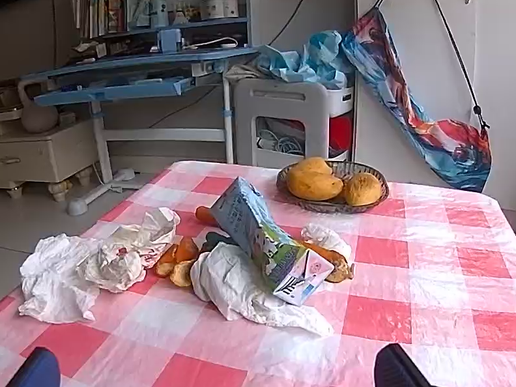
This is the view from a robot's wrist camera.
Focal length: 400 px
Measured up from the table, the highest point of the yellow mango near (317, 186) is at 3.3 centimeters.
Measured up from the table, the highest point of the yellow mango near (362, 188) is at 3.2 centimeters.
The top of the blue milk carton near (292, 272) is 6.8 centimeters above the table.
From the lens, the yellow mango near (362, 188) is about 46.4 centimeters away.
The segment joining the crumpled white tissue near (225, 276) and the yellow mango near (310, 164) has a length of 26.7 centimeters.
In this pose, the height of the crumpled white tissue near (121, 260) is 3.7 centimeters.
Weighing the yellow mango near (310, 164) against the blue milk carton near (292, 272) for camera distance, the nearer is the blue milk carton.
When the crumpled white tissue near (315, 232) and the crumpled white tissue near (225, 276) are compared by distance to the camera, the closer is the crumpled white tissue near (225, 276).
